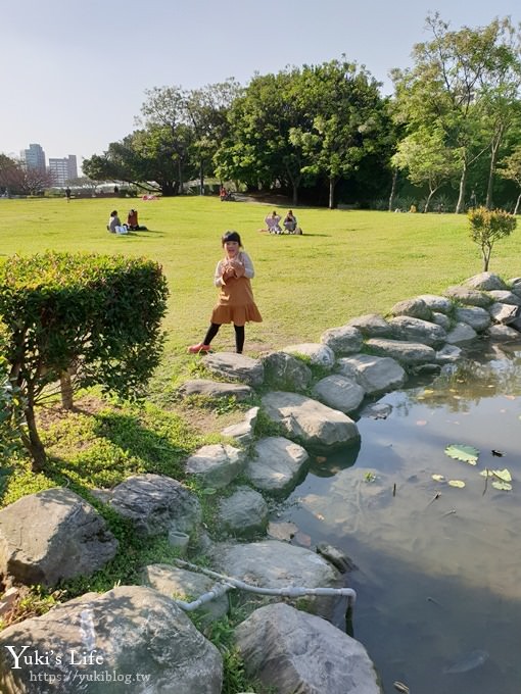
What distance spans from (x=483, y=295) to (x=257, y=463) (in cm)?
694

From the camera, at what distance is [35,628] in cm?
243

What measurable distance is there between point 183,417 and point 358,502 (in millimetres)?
1830

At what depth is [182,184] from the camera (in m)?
52.6

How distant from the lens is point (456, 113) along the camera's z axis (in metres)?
30.2

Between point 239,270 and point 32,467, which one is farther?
point 239,270

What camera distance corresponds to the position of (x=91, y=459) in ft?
14.3

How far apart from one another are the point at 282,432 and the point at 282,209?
31467mm

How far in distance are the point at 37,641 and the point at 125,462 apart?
2051 millimetres

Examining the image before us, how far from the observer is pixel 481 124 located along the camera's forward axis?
29500 mm

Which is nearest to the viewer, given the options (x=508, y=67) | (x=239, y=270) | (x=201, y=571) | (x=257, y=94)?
(x=201, y=571)

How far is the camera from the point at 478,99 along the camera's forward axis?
95.8ft

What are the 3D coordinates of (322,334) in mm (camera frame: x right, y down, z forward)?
(881, -182, 7848)

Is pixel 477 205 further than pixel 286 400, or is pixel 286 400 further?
pixel 477 205

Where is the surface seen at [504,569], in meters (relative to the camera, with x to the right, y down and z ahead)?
(1.69, 1.55, 3.81)

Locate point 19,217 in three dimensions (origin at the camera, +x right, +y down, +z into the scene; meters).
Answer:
(-12.13, -6.52, 27.75)

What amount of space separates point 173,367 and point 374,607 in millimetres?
3745

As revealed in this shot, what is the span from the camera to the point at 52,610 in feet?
8.43

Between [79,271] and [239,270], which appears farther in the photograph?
[239,270]

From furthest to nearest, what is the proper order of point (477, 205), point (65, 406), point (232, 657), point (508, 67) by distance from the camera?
1. point (477, 205)
2. point (508, 67)
3. point (65, 406)
4. point (232, 657)

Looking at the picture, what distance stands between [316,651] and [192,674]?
27.7 inches

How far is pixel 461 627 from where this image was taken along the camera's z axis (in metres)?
3.35

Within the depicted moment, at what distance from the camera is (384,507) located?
4555mm
